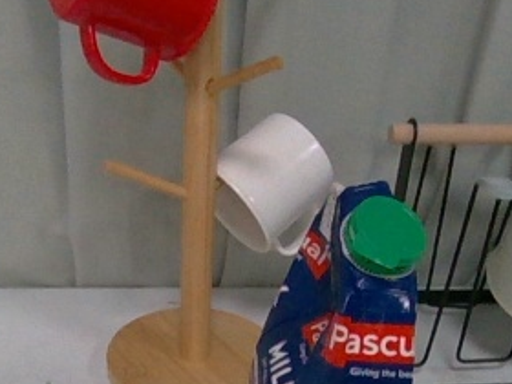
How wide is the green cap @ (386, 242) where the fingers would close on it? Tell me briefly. The width of the green cap @ (386, 242) is 3.1 cm.
